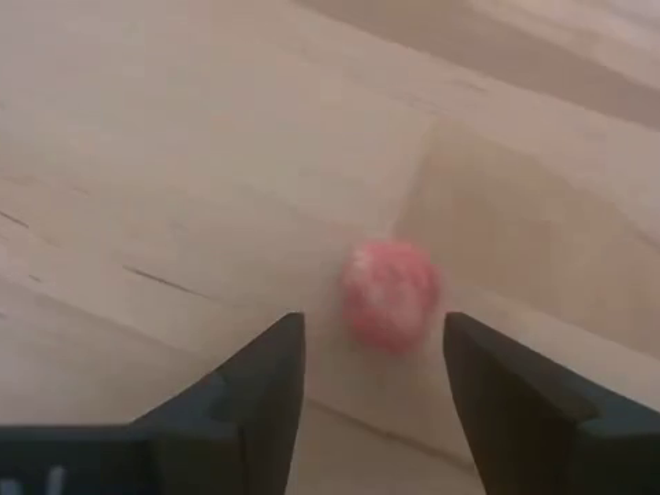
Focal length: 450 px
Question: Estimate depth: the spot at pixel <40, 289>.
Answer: 11.9 cm from the camera.

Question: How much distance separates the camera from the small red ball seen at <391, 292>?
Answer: Its depth is about 12.2 cm.

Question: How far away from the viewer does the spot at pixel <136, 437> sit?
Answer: Around 3.4 cm.

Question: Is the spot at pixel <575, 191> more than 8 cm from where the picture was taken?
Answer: yep

